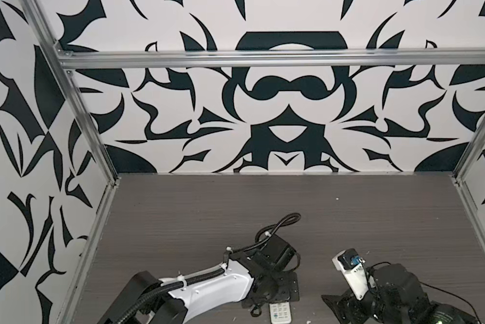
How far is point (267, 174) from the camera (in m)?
1.275
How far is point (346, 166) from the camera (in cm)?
126.7
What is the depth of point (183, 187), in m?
1.238
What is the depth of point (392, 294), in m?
0.603
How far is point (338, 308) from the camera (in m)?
0.705
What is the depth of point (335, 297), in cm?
71.5
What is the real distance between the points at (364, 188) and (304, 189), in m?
0.202
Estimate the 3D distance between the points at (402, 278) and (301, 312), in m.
0.395
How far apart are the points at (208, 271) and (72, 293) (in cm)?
63.3
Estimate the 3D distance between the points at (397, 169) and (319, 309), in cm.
60.8
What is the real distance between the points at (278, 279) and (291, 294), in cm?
4.4
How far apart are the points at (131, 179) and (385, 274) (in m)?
0.944
